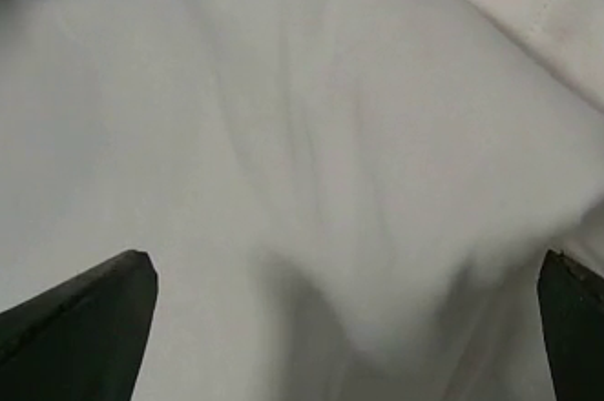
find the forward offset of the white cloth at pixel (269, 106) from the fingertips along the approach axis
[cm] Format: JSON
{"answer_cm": 6.7}
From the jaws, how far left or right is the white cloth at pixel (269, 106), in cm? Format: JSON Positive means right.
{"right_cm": -2.5}
